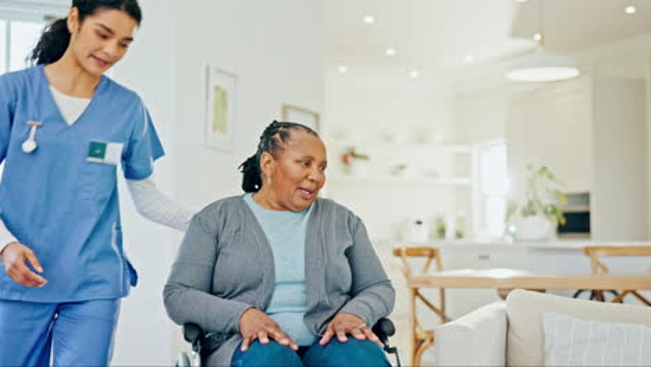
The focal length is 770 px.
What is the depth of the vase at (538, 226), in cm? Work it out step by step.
Opposite edges: (515, 228), (556, 228)
True size ≈ 31.6 cm
Size in the image = 556 - 515 = 41 px
Distance from the camera = focal length × true size / size in the image = 770 × 31.6 / 41 = 593.5 cm
